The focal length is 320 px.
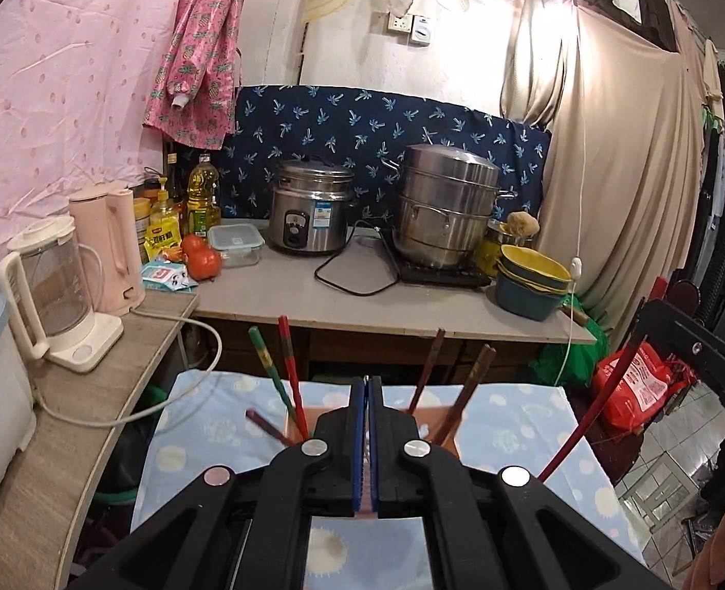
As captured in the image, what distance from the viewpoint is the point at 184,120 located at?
2.663 ft

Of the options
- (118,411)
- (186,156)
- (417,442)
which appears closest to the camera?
(417,442)

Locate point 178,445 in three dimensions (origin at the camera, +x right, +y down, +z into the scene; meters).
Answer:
(-0.265, 0.213, 0.360)

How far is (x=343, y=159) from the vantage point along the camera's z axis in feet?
3.40

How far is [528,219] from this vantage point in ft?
2.95

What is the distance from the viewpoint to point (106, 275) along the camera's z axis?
44.0 cm

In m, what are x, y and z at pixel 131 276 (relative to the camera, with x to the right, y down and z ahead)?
(-0.449, -0.038, 0.496)

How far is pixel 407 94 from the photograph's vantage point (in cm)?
101.9

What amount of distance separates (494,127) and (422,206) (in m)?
0.55

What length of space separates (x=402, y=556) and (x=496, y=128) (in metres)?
1.24

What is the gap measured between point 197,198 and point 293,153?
377 mm

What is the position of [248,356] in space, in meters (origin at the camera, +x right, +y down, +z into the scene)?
(-0.306, 0.165, 0.804)

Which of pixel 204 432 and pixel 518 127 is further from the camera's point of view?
pixel 518 127

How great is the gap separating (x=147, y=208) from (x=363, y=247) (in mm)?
686

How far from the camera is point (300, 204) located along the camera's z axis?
81.8 cm

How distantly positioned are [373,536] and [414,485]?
1.090ft

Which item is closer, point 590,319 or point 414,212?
point 414,212

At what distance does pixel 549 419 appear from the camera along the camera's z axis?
488 mm

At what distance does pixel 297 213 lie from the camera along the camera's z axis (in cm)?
82.5

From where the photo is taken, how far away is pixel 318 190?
0.82 meters

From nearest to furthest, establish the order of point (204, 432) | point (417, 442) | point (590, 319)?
point (417, 442) < point (204, 432) < point (590, 319)

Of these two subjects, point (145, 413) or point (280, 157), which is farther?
point (280, 157)

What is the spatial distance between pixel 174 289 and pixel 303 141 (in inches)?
26.81
